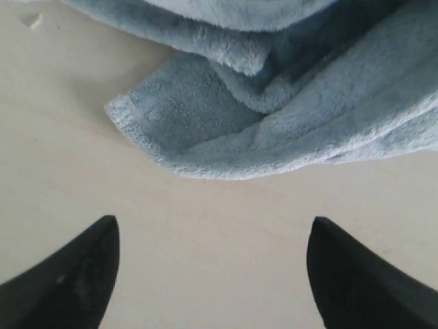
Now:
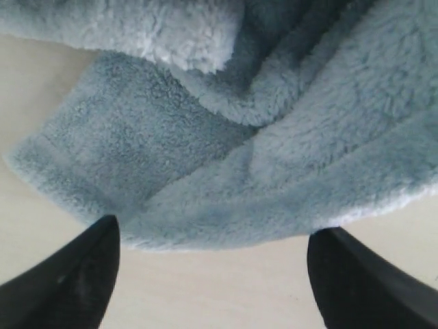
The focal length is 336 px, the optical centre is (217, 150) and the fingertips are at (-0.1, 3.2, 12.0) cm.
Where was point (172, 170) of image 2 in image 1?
[204, 134]
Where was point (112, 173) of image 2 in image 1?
[166, 129]
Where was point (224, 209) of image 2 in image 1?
[235, 156]
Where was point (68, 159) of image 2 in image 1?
[142, 115]
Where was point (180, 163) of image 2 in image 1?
[210, 130]
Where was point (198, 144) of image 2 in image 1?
[223, 121]
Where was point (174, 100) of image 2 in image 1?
[215, 91]
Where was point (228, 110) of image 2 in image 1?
[249, 101]
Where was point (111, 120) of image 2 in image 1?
[172, 96]
